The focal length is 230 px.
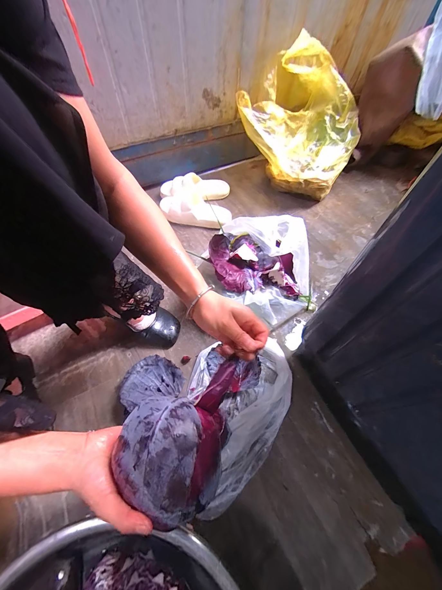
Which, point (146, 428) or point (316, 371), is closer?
point (146, 428)

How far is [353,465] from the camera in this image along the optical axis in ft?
1.370

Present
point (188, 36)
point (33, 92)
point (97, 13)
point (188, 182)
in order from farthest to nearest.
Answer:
1. point (188, 182)
2. point (188, 36)
3. point (97, 13)
4. point (33, 92)

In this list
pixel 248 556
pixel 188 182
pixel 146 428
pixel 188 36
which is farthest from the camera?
pixel 188 182

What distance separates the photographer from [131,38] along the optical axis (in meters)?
0.543

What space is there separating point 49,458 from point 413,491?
451 mm

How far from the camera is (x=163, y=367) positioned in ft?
1.655

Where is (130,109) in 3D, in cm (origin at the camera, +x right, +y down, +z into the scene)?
(-25.9, -52.9, 66.2)

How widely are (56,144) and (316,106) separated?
1058mm

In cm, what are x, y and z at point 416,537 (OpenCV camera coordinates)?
(30.8, 38.1, 36.4)

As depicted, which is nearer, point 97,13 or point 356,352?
point 356,352

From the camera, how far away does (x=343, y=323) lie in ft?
1.014

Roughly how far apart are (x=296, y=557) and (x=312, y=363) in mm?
292

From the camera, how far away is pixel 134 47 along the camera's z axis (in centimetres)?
55.5

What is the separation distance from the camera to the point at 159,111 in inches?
26.67

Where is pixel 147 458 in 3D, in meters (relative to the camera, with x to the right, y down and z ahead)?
(-0.074, 0.163, 0.232)

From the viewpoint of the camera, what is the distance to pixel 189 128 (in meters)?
0.757

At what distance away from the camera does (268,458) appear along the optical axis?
0.429 m

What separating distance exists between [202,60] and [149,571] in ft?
3.467

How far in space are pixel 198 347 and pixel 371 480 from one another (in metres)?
0.399

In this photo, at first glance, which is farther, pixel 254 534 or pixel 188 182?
pixel 188 182

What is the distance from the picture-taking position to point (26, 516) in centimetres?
39.6

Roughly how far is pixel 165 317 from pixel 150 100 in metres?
0.612
